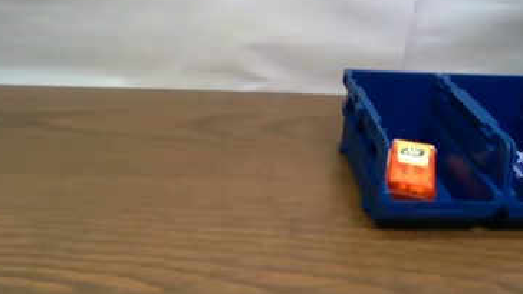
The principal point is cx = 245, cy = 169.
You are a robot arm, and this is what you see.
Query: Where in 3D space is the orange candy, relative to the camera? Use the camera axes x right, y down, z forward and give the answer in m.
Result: (0.139, -0.008, 0.393)
